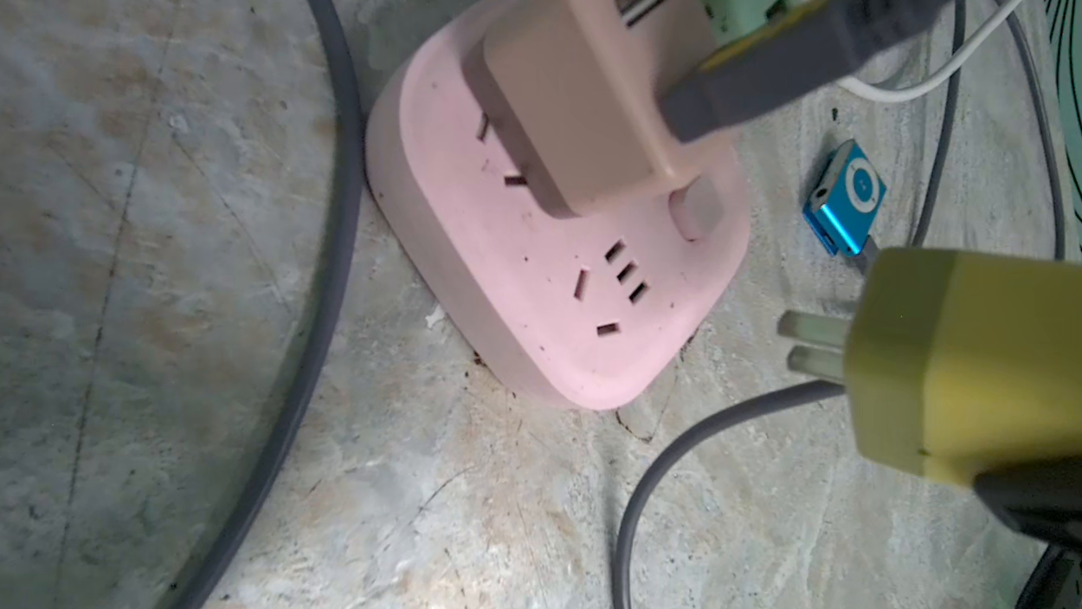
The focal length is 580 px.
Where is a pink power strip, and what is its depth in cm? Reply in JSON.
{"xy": [577, 301], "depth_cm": 14.5}
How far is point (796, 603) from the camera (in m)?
0.240
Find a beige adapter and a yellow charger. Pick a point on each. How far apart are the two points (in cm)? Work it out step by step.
Beige adapter: pixel (572, 62), depth ~ 10.0 cm
Yellow charger: pixel (1005, 362), depth ~ 8.5 cm
Offset in the image plane ~ 7.9 cm
Depth offset = 10.0 - 8.5 = 1.5 cm
Total distance = sqrt(offset in the image plane**2 + depth offset**2) = sqrt(7.9**2 + 1.5**2) = 8.0 cm
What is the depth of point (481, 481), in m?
0.162
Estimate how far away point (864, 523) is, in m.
0.271
